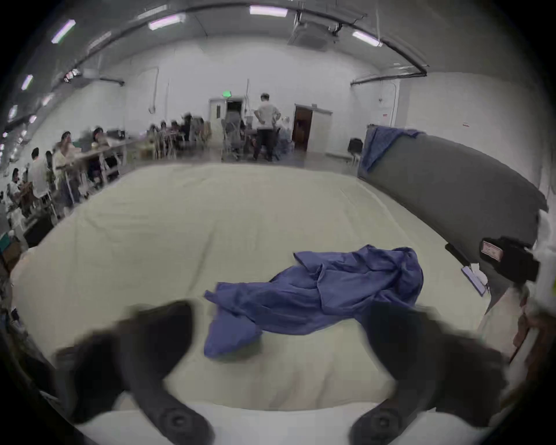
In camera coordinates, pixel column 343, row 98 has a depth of 556.1 centimeters.
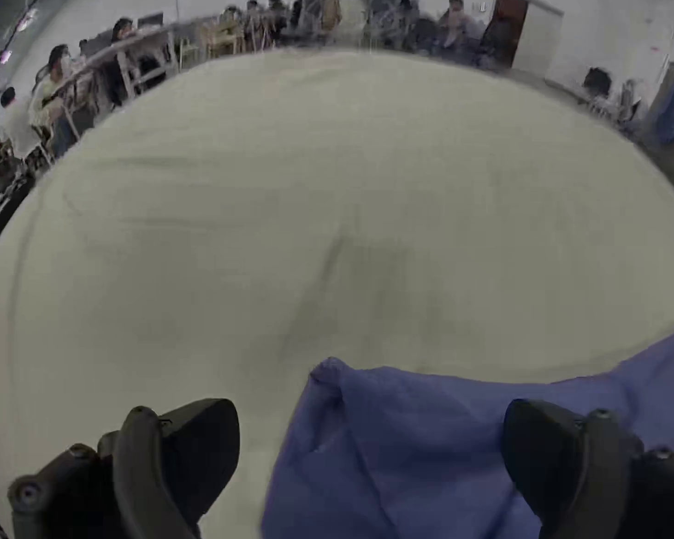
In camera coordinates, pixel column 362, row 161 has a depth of 24.5 centimeters.
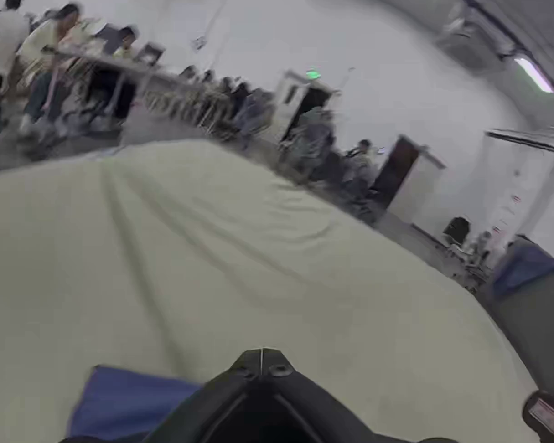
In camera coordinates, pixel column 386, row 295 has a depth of 70.5 centimeters.
